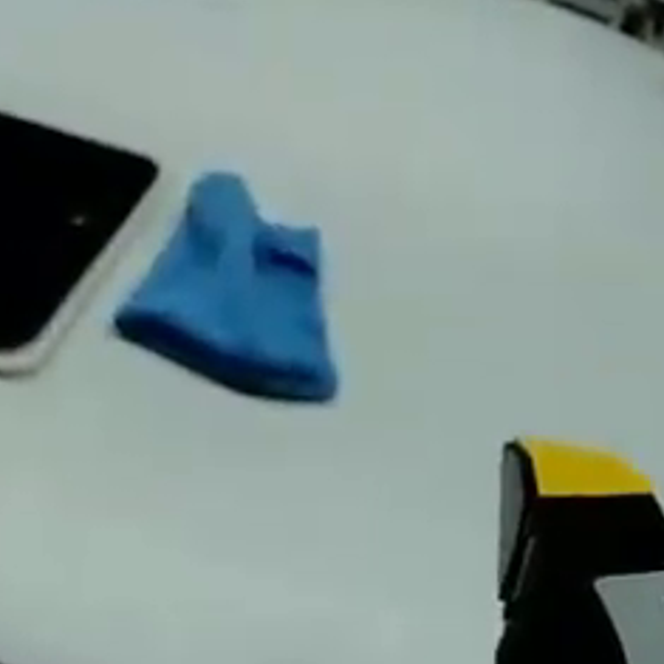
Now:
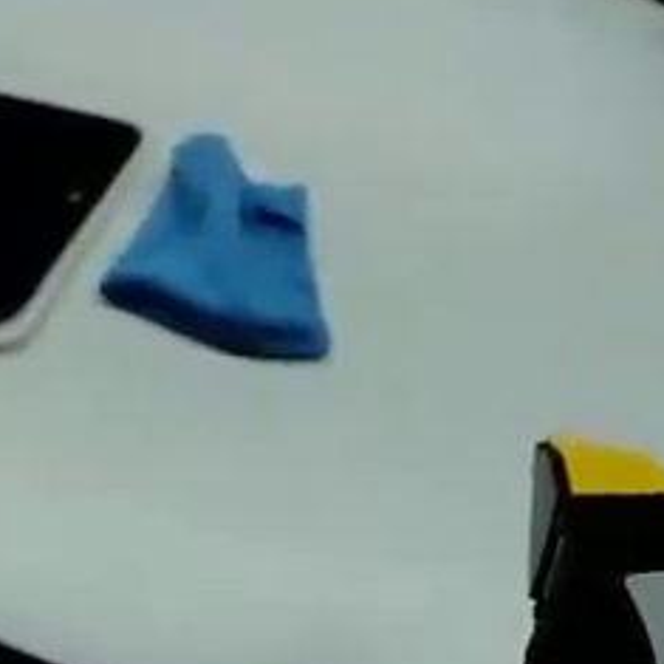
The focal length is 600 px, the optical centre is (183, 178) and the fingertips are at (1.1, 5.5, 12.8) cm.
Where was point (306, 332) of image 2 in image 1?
[313, 374]
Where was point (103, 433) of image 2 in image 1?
[111, 464]
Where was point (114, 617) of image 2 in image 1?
[114, 644]
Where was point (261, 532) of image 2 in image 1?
[261, 568]
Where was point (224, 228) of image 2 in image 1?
[237, 267]
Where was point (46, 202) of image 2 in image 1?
[53, 225]
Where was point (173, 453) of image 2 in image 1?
[179, 487]
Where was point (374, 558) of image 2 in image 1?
[368, 596]
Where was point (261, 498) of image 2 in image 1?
[262, 535]
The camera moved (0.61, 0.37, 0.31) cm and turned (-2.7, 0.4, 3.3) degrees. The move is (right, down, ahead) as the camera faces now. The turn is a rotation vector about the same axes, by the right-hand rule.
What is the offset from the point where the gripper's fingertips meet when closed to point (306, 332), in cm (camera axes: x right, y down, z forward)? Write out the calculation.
In image 1: (313, 374)
Lens distortion: too large to triangulate
Depth by eye ~ 21.8 cm
Right of the camera ~ 4.6 cm
Down from the camera ~ 5.8 cm
From the fingertips = (right, down, depth) - fingertips = (4.6, 5.8, 21.8) - (1.1, 5.5, 12.8) = (3.5, 0.3, 9.0) cm
Between the fingers? no
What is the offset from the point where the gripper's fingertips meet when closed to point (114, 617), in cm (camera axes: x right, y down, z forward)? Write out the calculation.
In image 1: (114, 644)
Lens distortion: too large to triangulate
Depth by eye ~ 14.1 cm
Right of the camera ~ -2.0 cm
Down from the camera ~ 12.9 cm
From the fingertips = (right, down, depth) - fingertips = (-2.0, 12.9, 14.1) - (1.1, 5.5, 12.8) = (-3.1, 7.4, 1.3) cm
Between the fingers? no
